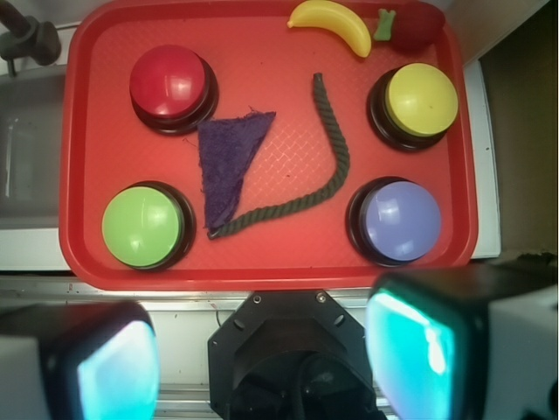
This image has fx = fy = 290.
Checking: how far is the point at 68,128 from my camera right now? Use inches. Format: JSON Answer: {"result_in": 10.7}
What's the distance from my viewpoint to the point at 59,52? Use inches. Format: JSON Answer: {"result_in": 11.6}
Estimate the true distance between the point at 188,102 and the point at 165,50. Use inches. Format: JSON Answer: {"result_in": 2.2}
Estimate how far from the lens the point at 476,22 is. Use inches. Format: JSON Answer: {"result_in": 9.9}
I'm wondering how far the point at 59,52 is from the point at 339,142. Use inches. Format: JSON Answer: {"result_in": 12.6}
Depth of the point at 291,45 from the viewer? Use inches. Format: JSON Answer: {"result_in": 11.5}
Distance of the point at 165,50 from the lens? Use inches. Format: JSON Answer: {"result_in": 10.3}
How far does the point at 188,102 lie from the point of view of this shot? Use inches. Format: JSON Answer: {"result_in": 10.3}
